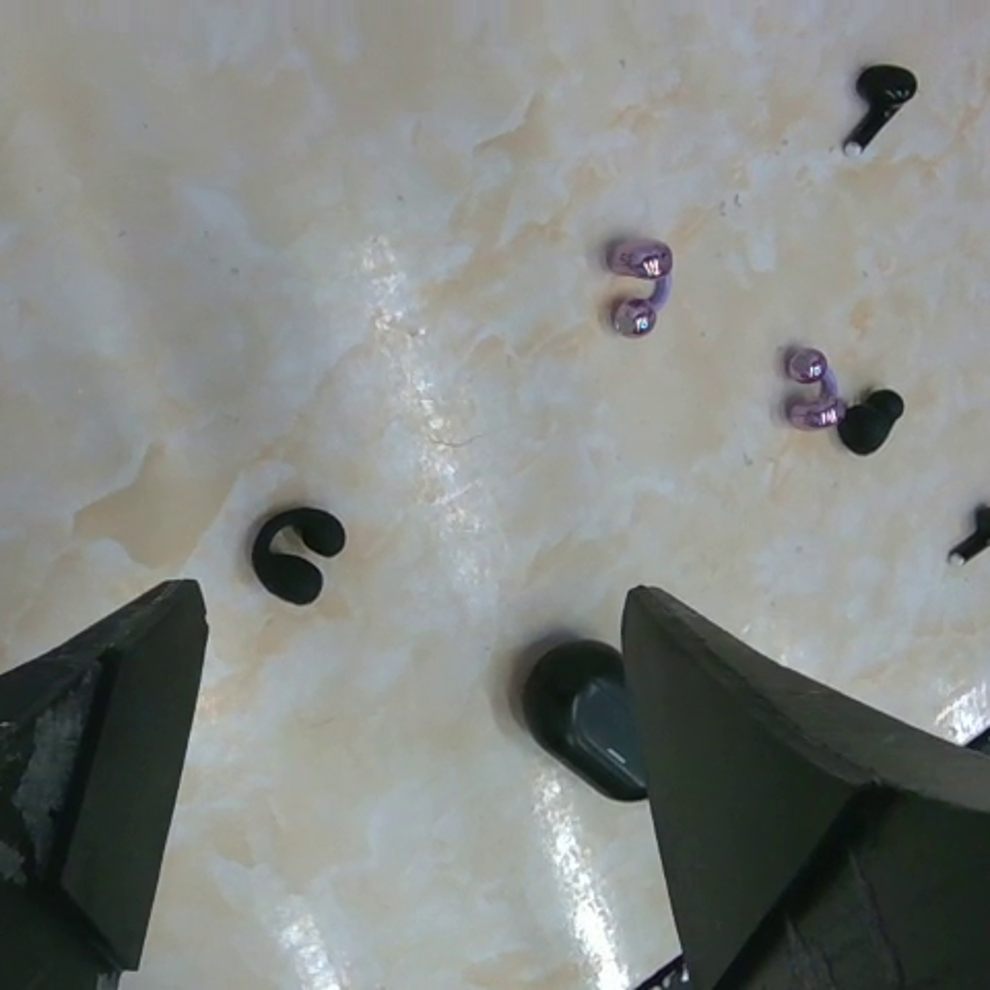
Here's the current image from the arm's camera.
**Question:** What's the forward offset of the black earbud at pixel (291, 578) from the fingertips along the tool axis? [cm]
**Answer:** approx. 5.8 centimetres

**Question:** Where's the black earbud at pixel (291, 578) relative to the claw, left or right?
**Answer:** left

